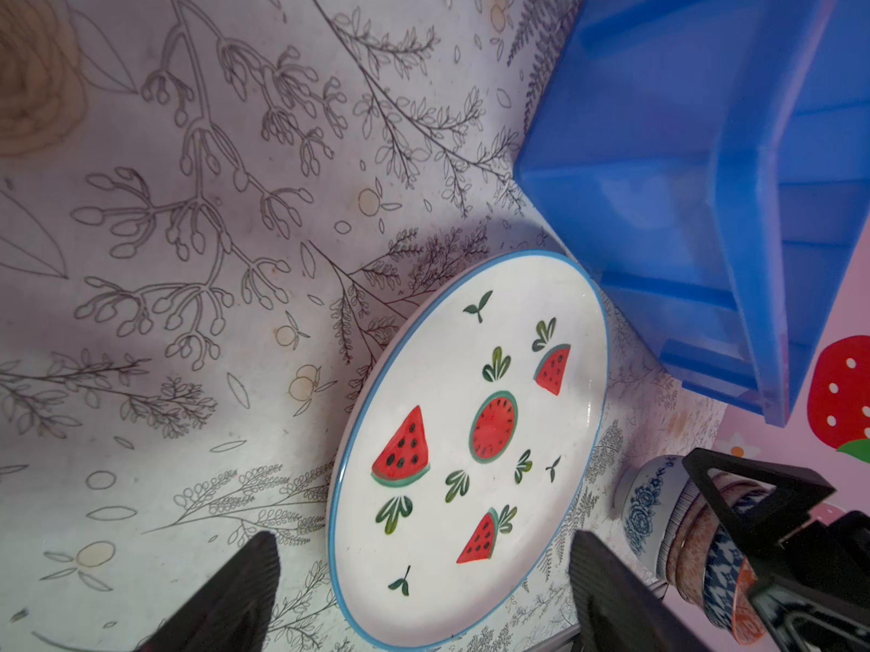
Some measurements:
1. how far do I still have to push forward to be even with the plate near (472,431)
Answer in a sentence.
Projected onto the approach axis, the distance from the fingertips to the plate near (472,431) comes to 0.093 m.
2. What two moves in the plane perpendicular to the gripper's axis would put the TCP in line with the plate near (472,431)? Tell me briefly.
You'd move 0.026 m to the right and 0.040 m down.
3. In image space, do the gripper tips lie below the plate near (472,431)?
Yes.
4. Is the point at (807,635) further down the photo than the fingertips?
Yes.
